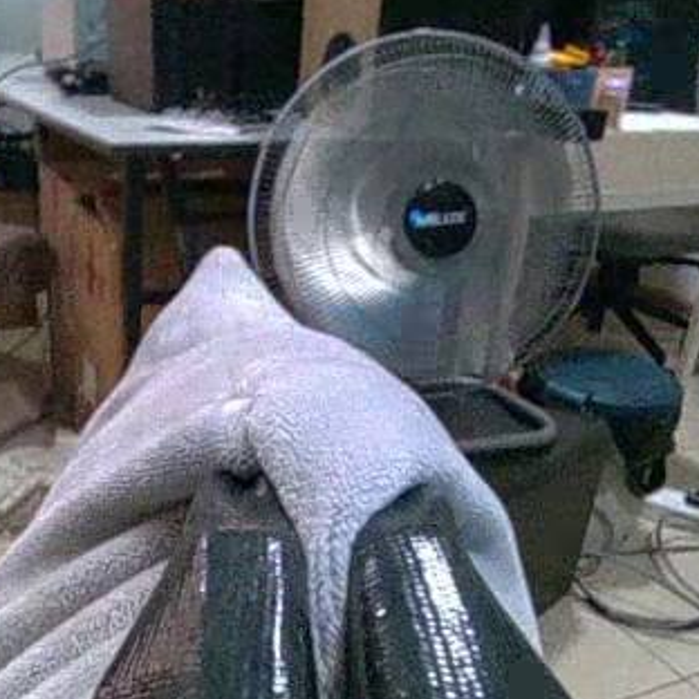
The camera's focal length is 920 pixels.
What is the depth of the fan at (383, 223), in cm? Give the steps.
True size ≈ 41.2 cm
Endpoints: (252, 193), (588, 271)
Size in pixels = √((588 − 252)² + (271 − 193)²) = 345 px
Distance = focal length × true size / size in pixels = 920 × 41.2 / 345 = 109.9 cm
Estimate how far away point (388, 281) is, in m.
1.066
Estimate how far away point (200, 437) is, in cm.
10.0
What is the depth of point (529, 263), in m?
1.083
